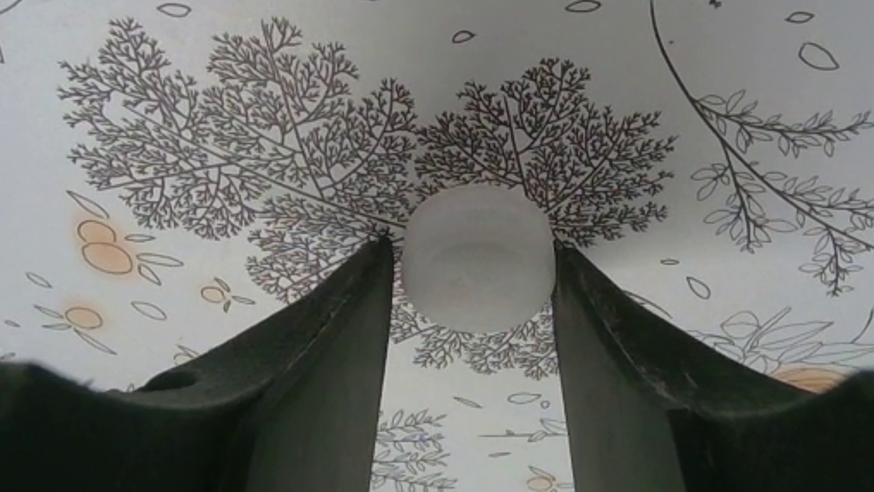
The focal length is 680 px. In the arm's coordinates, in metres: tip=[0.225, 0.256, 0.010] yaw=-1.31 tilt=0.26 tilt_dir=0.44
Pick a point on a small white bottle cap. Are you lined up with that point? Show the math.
Small white bottle cap: pixel (475, 255)
Going straight down, the gripper lands at: (470, 258)
Gap right in the picture ≈ 0.002 m
Gap up in the picture ≈ 0.011 m
Picture right, in the arm's axes = (cos(yaw), sin(yaw)) = (cos(-1.31), sin(-1.31)) = (0.258, -0.966)
Picture up, in the arm's axes = (-sin(yaw), cos(yaw)) = (0.966, 0.258)
Move = gap right · picture right + gap up · picture up = 0.002 · (0.258, -0.966) + 0.011 · (0.966, 0.258) = (0.011, 0.001) m
Target = tip + move = (0.225, 0.256) + (0.011, 0.001) = (0.236, 0.257) m
Distance to move = √(0.011² + 0.001²) = 0.011 m
Lined up (within 0.02 m)? 0.011 < 0.02, so yes
